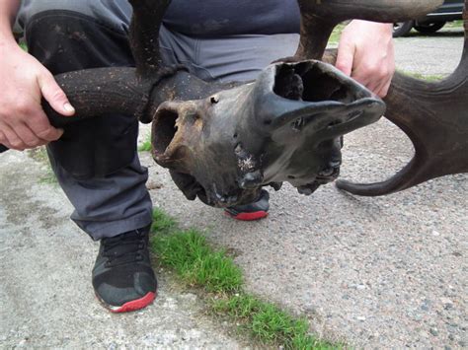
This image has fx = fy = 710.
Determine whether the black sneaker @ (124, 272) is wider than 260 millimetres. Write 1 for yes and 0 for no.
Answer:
0
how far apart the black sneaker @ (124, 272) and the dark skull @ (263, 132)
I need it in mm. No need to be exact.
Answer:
roughly 576 millimetres
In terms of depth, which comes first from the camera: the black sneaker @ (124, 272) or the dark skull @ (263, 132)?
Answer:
the dark skull
